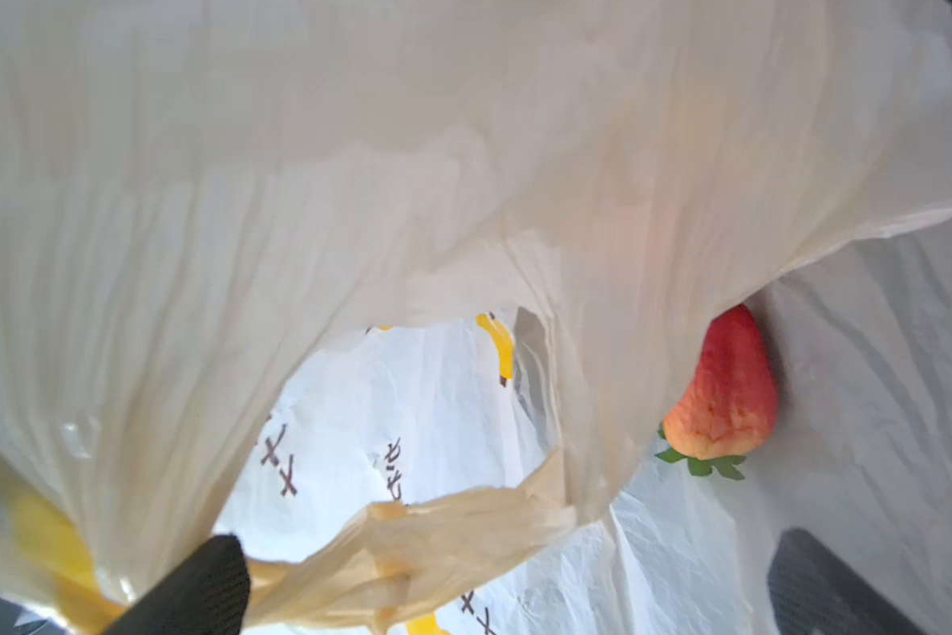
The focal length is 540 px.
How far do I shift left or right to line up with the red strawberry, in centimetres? 10.1 centimeters to the right
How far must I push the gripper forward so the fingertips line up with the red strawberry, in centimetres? 12.3 centimeters
